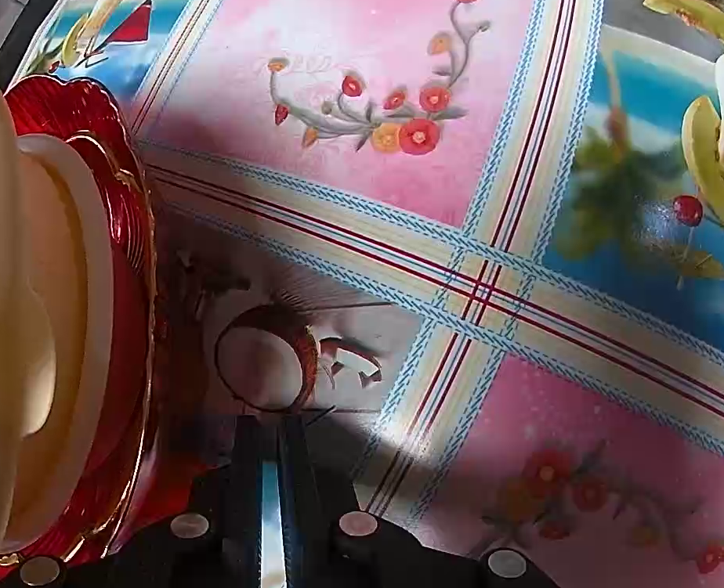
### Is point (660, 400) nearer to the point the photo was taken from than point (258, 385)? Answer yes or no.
Yes.

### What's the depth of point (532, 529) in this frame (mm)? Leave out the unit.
105

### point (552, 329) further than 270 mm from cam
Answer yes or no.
No.

